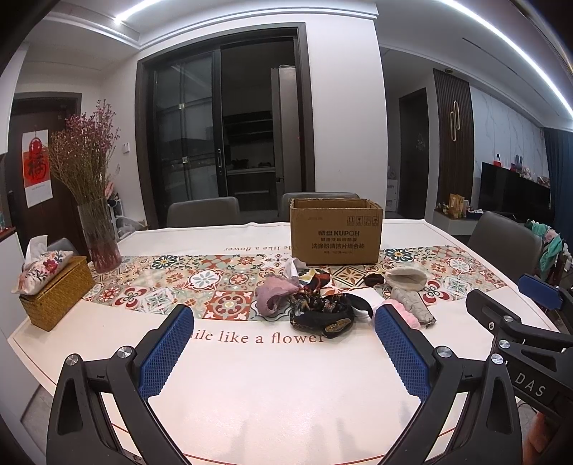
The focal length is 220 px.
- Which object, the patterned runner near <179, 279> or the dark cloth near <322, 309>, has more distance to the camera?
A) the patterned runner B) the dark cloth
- A
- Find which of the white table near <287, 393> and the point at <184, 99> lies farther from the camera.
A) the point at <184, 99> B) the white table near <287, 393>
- A
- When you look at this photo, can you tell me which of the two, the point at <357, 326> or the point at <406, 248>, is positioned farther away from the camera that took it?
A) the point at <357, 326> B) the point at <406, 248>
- B
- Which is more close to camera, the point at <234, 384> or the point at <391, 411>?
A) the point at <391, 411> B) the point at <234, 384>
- A
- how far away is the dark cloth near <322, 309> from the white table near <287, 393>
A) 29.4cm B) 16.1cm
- B
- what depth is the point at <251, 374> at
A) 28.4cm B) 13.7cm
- A
